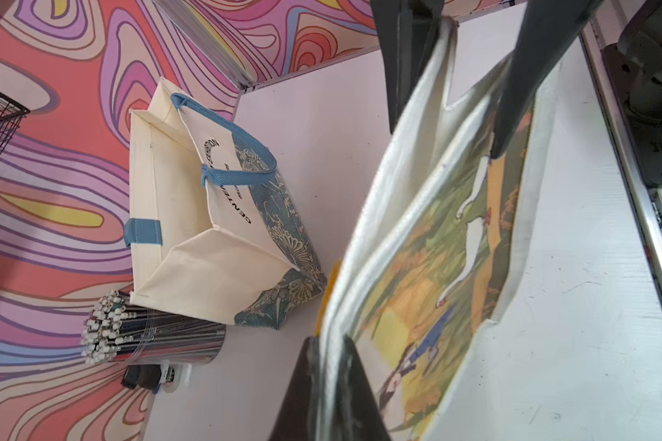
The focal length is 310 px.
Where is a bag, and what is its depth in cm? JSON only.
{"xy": [225, 260], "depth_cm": 34.0}
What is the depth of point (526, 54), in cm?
11.1
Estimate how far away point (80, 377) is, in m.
0.488
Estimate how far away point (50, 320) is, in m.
0.465
